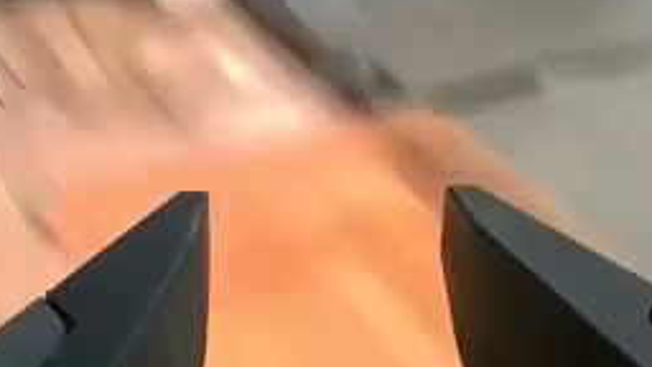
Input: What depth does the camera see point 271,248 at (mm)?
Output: About 506 millimetres.
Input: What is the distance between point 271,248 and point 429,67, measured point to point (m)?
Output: Just about 2.083 metres.
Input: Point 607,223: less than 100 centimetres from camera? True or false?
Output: False.
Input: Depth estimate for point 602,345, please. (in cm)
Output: About 7.1 centimetres from the camera.
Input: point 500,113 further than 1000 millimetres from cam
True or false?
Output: True.
